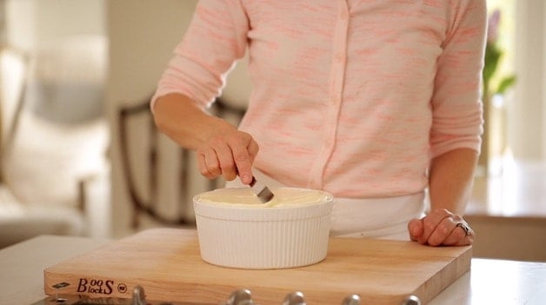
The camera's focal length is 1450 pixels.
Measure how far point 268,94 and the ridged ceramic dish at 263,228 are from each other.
Roughly 0.36 m in a straight line.
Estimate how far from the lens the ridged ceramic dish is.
About 2.07 m.
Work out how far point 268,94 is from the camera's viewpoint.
Close to 2.37 m.
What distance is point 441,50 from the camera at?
The depth is 2.36 m.
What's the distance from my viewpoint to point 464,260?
Roughly 2.19 m from the viewpoint.
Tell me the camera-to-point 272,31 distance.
It's about 2.35 m away.
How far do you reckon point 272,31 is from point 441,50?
Best guess: 0.28 m.
